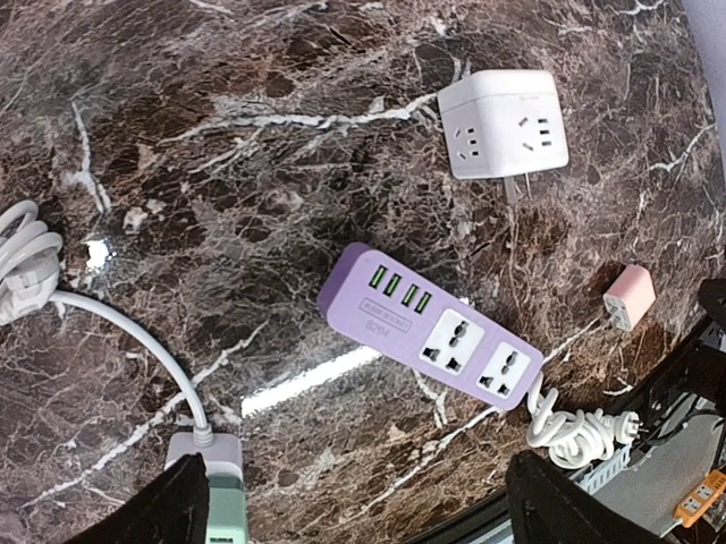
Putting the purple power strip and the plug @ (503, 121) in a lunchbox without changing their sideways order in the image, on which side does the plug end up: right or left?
right
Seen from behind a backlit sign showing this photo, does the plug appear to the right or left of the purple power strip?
left
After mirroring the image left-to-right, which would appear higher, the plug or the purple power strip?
the plug
